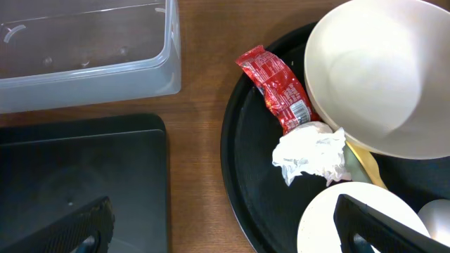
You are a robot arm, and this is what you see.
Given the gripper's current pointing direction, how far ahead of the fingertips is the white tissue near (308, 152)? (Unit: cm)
Approximately 14.0 cm.
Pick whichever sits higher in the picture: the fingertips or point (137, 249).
In the picture, the fingertips appear higher than point (137, 249).
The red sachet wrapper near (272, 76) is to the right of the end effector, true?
Yes
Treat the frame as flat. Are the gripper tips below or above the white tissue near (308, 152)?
In the frame, the gripper tips are below the white tissue near (308, 152).
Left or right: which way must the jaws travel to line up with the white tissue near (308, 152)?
Confirmed: right.
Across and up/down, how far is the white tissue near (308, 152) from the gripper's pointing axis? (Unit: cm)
Shift 9.0 cm right and 6.1 cm down.
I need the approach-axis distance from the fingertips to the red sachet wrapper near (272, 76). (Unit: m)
Around 0.203 m to go.
